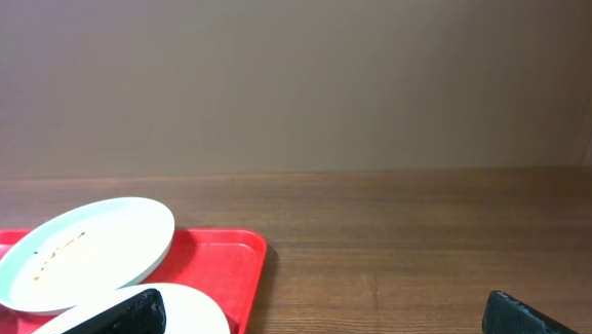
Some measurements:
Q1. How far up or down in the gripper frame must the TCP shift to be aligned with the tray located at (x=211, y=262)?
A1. Down: 17.8 centimetres

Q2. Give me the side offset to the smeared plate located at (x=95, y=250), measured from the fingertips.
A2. Left: 28.5 centimetres

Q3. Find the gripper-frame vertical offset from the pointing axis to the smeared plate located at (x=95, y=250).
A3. Down: 17.4 centimetres

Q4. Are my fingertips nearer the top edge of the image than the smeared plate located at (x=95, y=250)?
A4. No

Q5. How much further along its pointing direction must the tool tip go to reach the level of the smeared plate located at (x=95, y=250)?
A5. 26.4 centimetres

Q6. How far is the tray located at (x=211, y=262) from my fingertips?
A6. 33.3 centimetres

